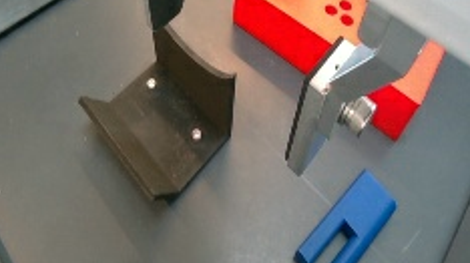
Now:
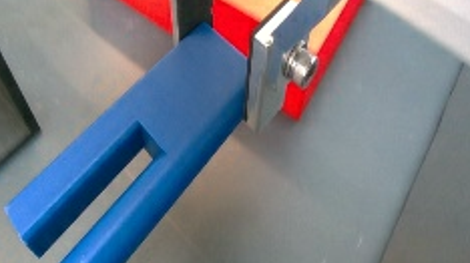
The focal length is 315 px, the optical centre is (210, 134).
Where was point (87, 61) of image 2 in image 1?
[248, 88]
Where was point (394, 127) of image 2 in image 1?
[461, 149]
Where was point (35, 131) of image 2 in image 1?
[229, 136]
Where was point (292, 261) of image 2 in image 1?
[401, 227]
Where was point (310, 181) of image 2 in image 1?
[407, 180]
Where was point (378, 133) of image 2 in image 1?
[450, 152]
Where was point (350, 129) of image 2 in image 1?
[431, 148]
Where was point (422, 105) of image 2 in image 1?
out of view
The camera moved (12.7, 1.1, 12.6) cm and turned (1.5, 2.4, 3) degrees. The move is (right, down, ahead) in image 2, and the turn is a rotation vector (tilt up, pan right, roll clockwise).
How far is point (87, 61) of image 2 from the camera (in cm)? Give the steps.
In image 1: (248, 88)
Lens distortion: small, but non-square pixels can throw off triangulation
Depth by eye ≈ 25.2 cm
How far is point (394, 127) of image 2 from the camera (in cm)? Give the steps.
In image 1: (461, 149)
Lens distortion: small
With the camera's turn undone = (461, 149) rotated by (-1.5, -2.4, -3) degrees = (441, 144)
Disparity in x = 441 − 394 = 47 px
Pixels from centre = 441 − 210 = 231 px
Depth = (focal length × move right − pixels from centre × move ahead) ÷ disparity = (315 × 12.7 − 231 × 12.6) ÷ 47 = (4000.5 − 2910.6) ÷ 47 = 1089.9 ÷ 47 = 23.2 cm
